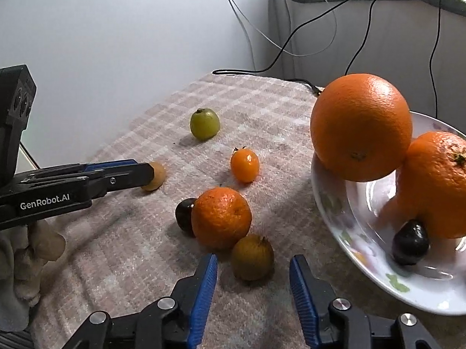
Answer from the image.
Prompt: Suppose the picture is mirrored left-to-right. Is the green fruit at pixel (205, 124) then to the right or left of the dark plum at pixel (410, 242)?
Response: Right.

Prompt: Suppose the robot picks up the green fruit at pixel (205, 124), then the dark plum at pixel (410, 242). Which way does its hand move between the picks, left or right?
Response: Right.

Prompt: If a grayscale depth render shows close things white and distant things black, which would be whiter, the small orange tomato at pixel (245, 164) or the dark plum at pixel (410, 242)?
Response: The dark plum.

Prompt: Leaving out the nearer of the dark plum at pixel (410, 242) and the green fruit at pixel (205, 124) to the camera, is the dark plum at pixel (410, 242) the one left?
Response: No.

